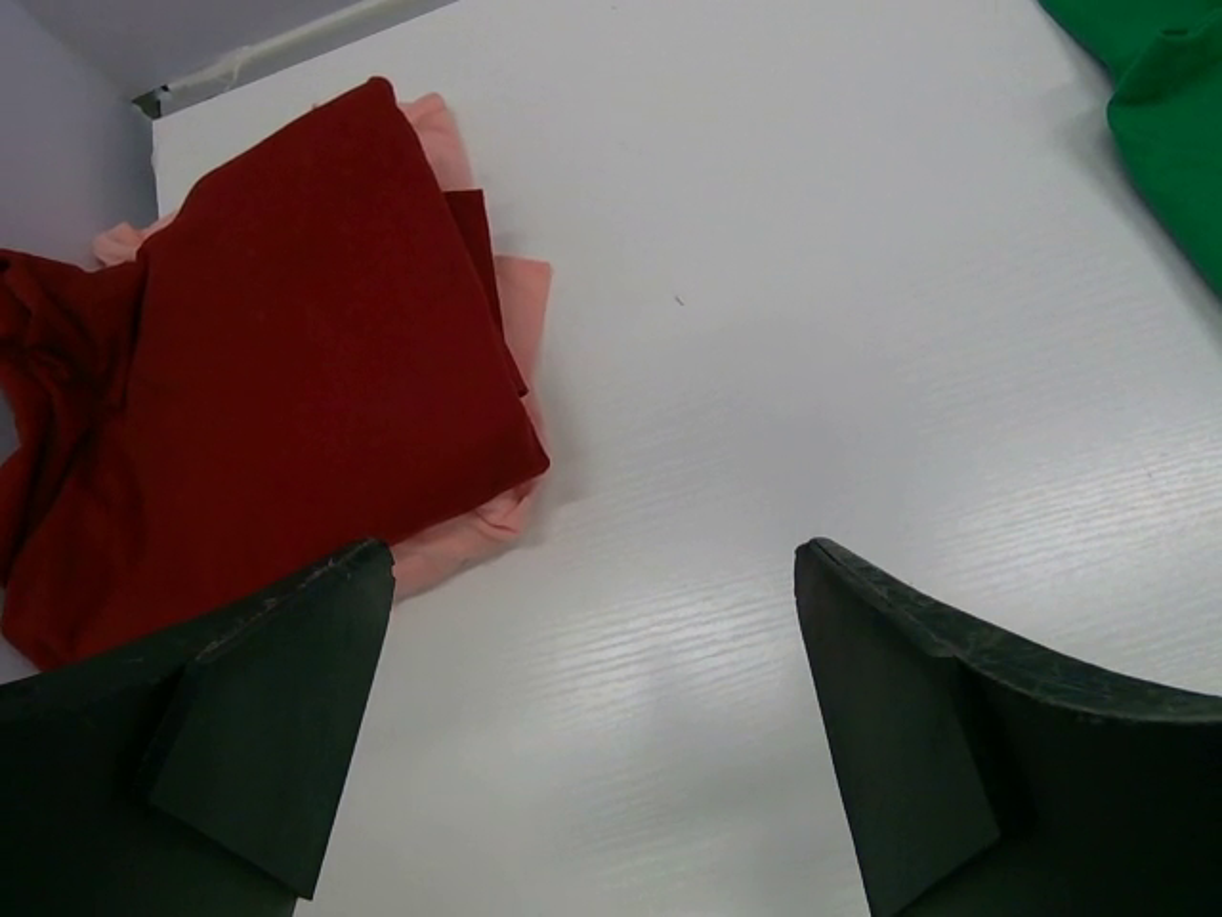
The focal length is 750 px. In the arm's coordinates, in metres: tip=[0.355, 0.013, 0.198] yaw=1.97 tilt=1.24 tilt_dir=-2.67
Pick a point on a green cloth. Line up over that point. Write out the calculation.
Green cloth: pixel (1159, 46)
Going straight down, the gripper lands at: (693, 646)
Error right in the picture ≈ 0.211 m
Error up in the picture ≈ 0.235 m
Picture right, in the arm's axes = (cos(yaw), sin(yaw)) = (cos(1.97), sin(1.97)) = (-0.389, 0.921)
Picture up, in the arm's axes = (-sin(yaw), cos(yaw)) = (-0.921, -0.389)
Move = error right × picture right + error up × picture up = 0.211 × (-0.389, 0.921) + 0.235 × (-0.921, -0.389) = (-0.299, 0.103) m
New position = tip + move = (0.355, 0.013) + (-0.299, 0.103) = (0.056, 0.116) m
Length of the move = √((-0.299)² + 0.103²) = 0.316 m
Lined up before the move (within 0.02 m)? 0.316 ≥ 0.02, so no
